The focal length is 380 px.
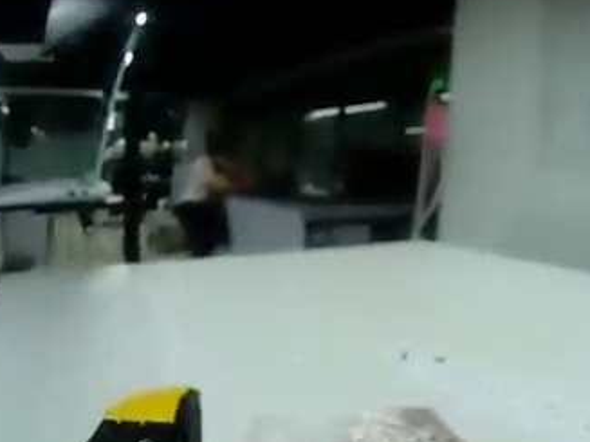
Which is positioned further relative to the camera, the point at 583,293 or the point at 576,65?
the point at 576,65

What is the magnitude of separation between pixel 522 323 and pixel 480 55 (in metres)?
2.514

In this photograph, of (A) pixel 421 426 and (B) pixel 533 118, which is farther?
(B) pixel 533 118

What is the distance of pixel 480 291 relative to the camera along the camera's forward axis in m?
0.556

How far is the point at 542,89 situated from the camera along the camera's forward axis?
1.984m

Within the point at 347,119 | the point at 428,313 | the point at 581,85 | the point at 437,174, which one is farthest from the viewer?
the point at 347,119

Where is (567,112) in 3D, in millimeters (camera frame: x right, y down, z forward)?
(1704, -726, 1948)

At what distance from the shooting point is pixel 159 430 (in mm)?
83

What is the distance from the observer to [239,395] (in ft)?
0.894

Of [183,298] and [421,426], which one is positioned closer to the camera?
[421,426]

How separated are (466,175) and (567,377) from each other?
7.837 ft

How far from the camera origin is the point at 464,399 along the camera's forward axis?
0.258m

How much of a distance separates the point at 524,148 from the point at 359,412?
2.362 metres

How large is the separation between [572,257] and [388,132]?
1.873 m

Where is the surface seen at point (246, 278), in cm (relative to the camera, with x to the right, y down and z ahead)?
(-8.0, 9.1, 61.0)

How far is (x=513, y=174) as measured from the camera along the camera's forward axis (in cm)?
214.2

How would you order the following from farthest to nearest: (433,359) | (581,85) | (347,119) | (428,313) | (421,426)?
(347,119), (581,85), (428,313), (433,359), (421,426)

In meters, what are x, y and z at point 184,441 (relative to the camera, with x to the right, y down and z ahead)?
(-0.031, 0.054, 0.084)

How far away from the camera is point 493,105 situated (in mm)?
2240

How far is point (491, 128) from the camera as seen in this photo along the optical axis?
2.256 metres

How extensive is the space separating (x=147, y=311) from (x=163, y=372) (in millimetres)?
151

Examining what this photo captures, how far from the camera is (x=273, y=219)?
231.6 centimetres

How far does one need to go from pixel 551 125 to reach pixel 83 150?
13.331 ft
